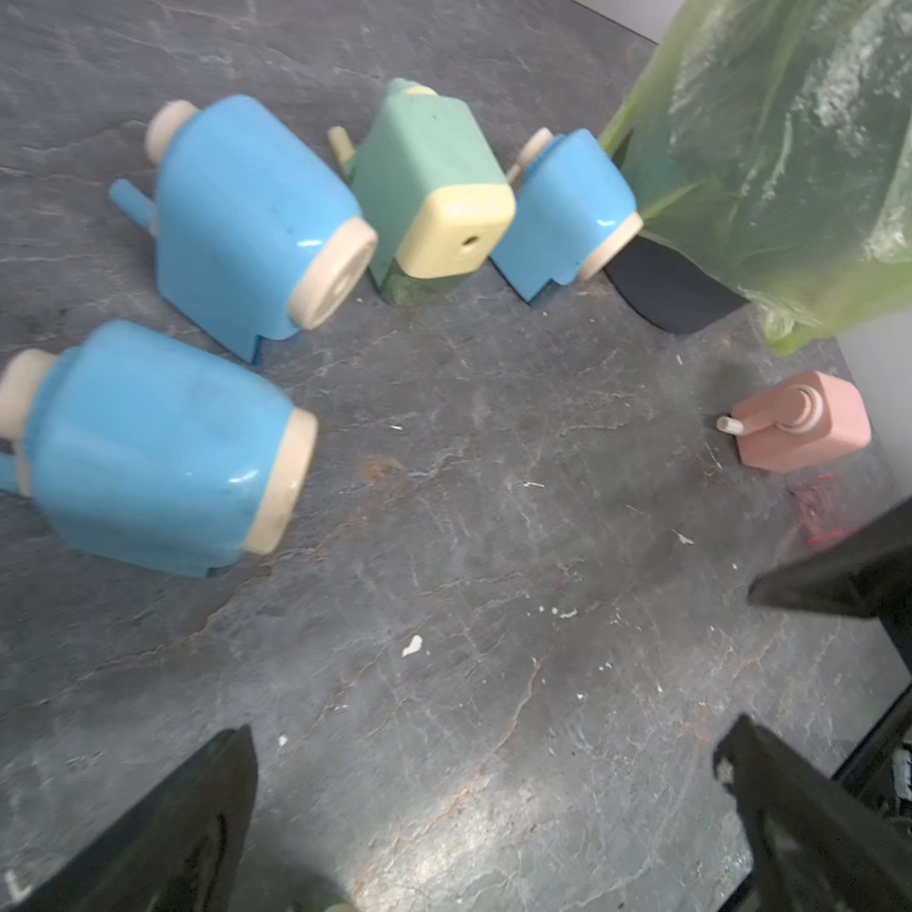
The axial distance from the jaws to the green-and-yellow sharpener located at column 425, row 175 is 8 inches.
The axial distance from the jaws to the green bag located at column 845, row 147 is 9 inches.
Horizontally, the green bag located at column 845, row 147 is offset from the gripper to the right.
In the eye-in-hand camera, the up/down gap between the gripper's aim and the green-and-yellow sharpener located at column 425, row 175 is 4 inches up.
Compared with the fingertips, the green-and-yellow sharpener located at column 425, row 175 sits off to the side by 1 inch to the left.
